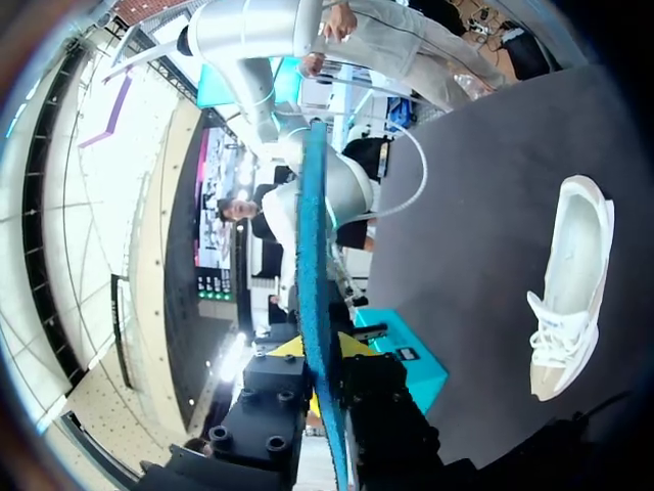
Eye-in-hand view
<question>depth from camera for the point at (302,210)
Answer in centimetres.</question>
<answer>About 7.0cm.</answer>
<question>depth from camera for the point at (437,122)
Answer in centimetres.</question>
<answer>About 48.4cm.</answer>
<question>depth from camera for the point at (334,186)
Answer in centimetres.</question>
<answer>About 32.9cm.</answer>
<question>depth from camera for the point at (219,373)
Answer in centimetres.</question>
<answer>About 539.9cm.</answer>
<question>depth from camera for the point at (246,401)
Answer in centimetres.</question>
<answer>About 6.0cm.</answer>
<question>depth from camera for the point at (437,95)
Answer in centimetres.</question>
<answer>About 70.5cm.</answer>
